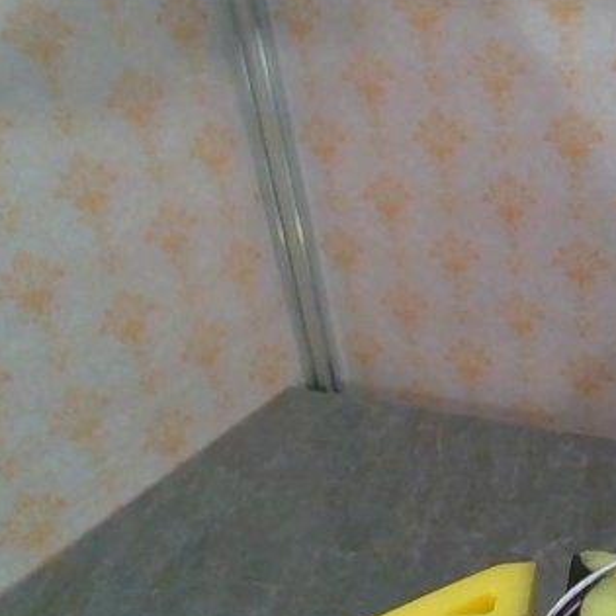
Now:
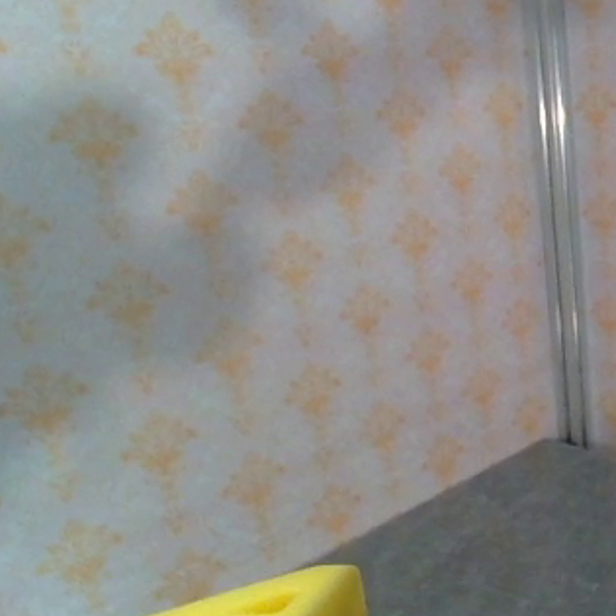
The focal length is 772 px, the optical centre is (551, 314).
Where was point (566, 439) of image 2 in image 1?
[313, 384]
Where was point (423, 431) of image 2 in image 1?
[137, 409]
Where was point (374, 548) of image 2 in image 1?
[91, 556]
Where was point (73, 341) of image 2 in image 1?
out of view
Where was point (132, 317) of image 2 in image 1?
out of view
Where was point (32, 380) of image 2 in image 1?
out of view
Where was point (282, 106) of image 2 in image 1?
out of view
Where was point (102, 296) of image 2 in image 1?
out of view
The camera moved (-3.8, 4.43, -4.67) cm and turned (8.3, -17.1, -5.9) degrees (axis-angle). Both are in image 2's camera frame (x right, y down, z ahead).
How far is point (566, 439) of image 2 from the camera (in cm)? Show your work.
In image 1: (313, 384)
Lens distortion: small
With the camera's turn undone = (313, 384) rotated by (-8.3, 17.1, 5.9) degrees = (537, 481)
Shift in y = 481 - 439 = 42 px
Pixels from centre = 481 - 314 = 167 px
Depth = (focal length · move down - pixels from centre · move ahead) / shift = (772 · 4.43 - 167 · (-4.67)) / 42 = (3419.96 - (-779.89)) / 42 = 4199.85 / 42 = 100.0 cm
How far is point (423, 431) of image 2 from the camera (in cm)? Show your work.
In image 1: (137, 409)
Lens distortion: small
With the camera's turn undone = (137, 409) rotated by (-8.3, 17.1, 5.9) degrees = (381, 481)
Shift in y = 481 - 431 = 50 px
Pixels from centre = 481 - 314 = 167 px
Depth = (focal length · move down - pixels from centre · move ahead) / shift = (772 · 4.43 - 167 · (-4.67)) / 50 = (3419.96 - (-779.89)) / 50 = 4199.85 / 50 = 84.0 cm
